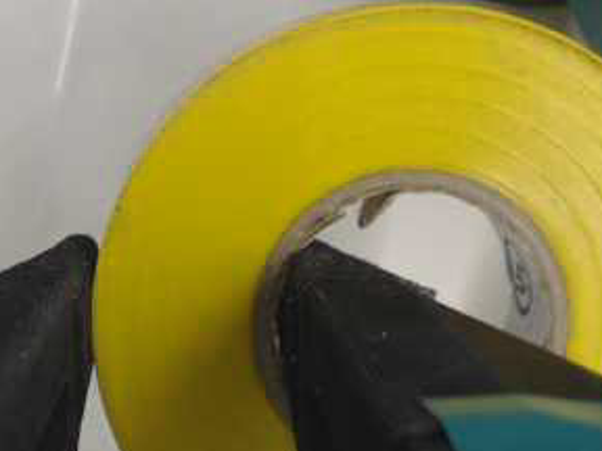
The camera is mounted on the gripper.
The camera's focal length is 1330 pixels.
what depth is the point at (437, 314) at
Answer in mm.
About 113 millimeters from the camera.
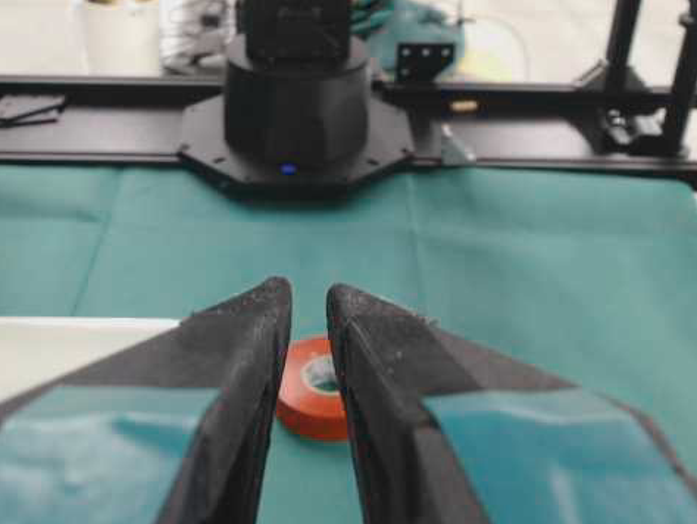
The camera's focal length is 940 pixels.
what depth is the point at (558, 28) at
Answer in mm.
About 3502 millimeters from the camera.
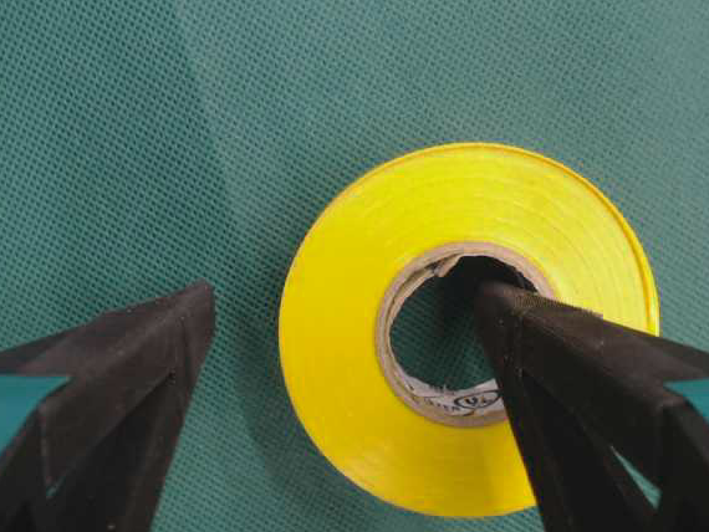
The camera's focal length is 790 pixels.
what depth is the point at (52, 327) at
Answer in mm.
About 167 millimeters from the camera.
